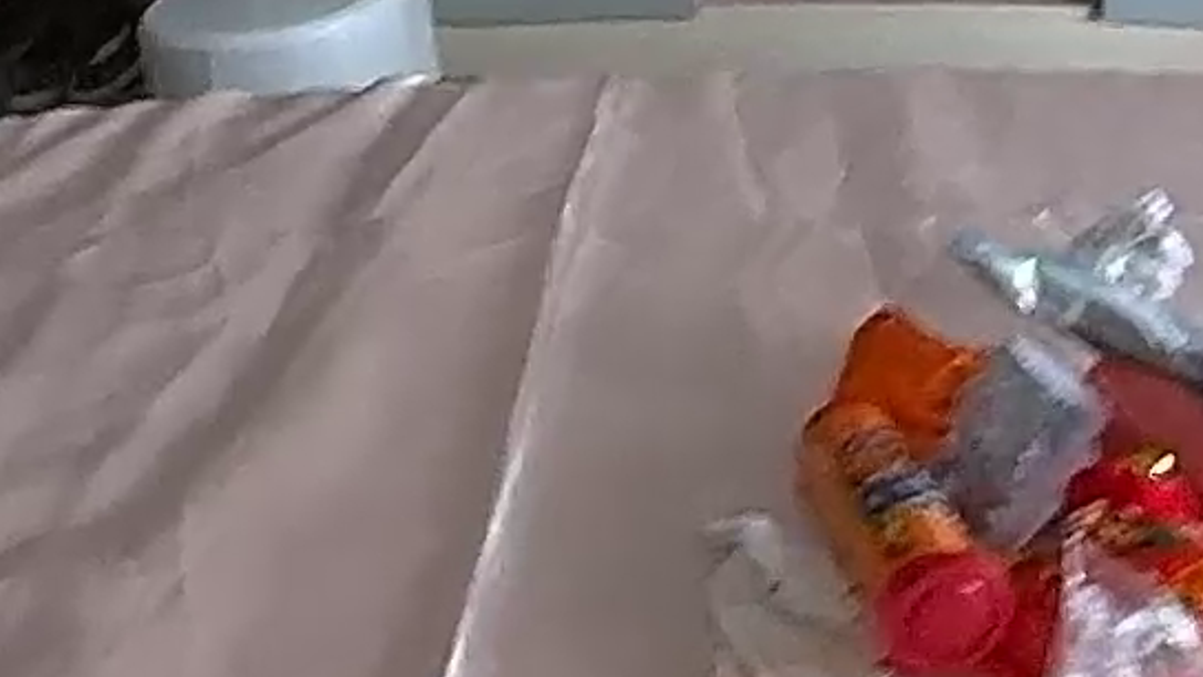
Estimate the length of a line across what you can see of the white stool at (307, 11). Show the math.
Physical size ~ 30.7 cm
Opposite edges: (141, 21), (433, 5)
Apparent size = sqrt((433 - 141)**2 + (21 - 5)**2) = 292 px
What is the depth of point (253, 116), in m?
0.65
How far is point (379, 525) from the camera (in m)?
0.38
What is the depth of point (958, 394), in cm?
35.1
